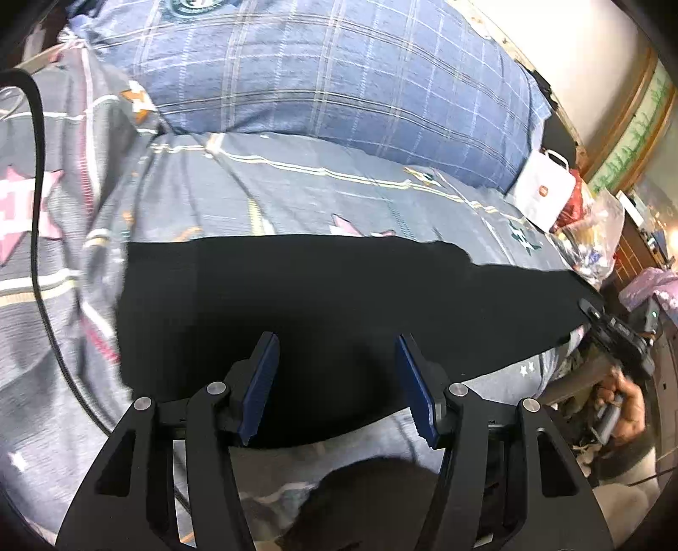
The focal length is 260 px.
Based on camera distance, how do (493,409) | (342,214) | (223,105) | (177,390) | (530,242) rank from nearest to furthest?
1. (493,409)
2. (177,390)
3. (342,214)
4. (223,105)
5. (530,242)

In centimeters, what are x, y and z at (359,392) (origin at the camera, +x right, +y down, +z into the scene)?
(1.4, 7.0, 14.8)

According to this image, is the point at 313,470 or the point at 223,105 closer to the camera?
the point at 313,470

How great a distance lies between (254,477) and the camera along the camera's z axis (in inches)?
4.66

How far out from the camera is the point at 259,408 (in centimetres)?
8.1

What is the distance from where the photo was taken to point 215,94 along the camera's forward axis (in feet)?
1.007

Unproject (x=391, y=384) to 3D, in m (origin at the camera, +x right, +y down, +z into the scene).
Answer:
(0.036, 0.070, 0.157)

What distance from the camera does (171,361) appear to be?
0.367 feet

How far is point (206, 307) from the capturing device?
0.136m

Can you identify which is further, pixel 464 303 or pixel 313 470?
pixel 464 303

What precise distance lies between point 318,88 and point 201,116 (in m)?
0.202

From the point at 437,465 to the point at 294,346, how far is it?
161mm

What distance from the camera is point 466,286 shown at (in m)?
0.236

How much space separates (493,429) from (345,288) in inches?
5.34

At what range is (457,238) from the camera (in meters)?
0.341

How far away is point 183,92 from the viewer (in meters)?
0.280

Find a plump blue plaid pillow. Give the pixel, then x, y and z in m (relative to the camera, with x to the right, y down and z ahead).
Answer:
[339, 72], at (0.007, -0.360, 0.355)

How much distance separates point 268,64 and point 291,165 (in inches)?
8.08
